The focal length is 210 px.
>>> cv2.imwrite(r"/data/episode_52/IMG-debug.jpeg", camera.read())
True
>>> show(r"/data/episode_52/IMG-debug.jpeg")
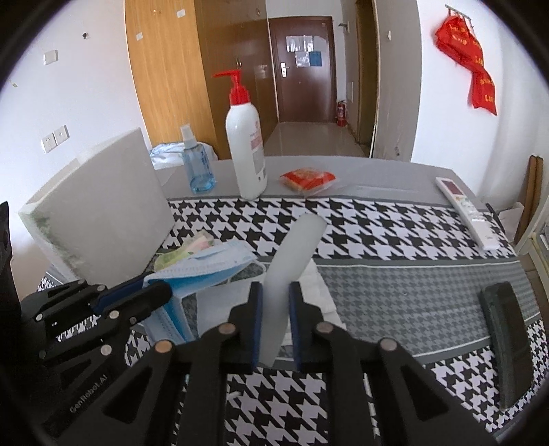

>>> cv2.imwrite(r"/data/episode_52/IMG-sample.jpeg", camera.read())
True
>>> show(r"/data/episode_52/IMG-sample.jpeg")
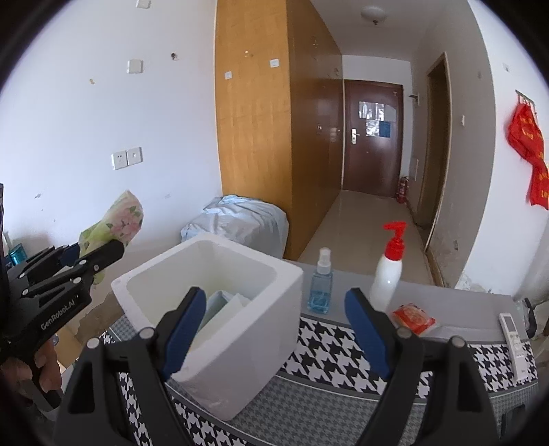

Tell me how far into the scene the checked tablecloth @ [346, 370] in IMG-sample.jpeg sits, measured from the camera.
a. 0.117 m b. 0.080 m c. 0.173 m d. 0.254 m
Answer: d
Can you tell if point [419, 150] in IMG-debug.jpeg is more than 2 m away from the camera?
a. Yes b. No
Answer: b
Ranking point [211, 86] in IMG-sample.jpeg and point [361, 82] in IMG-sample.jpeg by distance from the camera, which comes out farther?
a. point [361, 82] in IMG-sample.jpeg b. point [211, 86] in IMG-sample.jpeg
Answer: a
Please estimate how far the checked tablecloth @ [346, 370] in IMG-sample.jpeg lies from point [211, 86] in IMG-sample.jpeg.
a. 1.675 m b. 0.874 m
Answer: a
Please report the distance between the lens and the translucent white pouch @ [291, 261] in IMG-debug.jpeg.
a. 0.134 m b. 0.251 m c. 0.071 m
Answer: a
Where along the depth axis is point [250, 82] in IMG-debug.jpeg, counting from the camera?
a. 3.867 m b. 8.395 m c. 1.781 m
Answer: c
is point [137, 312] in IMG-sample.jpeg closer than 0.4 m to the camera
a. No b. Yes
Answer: b
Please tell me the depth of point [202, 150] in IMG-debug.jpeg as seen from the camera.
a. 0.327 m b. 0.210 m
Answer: a
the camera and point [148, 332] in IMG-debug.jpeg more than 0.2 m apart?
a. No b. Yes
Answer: a
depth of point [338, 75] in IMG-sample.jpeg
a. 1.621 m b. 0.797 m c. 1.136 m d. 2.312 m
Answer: d
